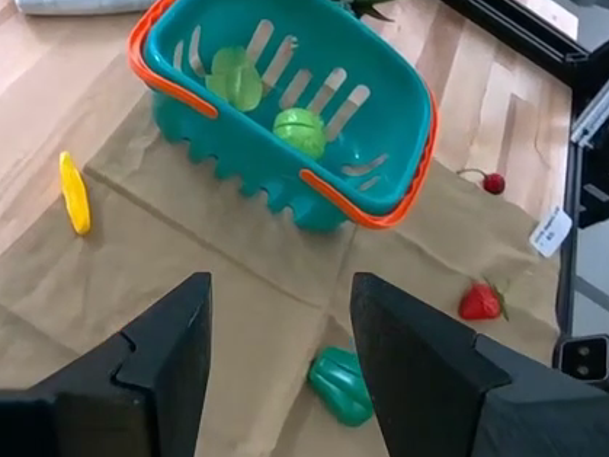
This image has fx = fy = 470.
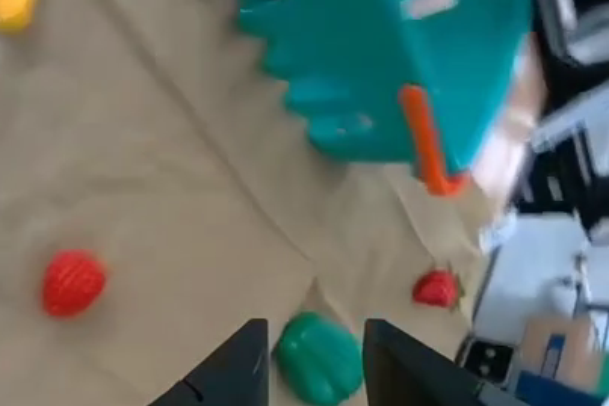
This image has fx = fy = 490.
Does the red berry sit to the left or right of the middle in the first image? Right
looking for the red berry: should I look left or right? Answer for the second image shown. Left
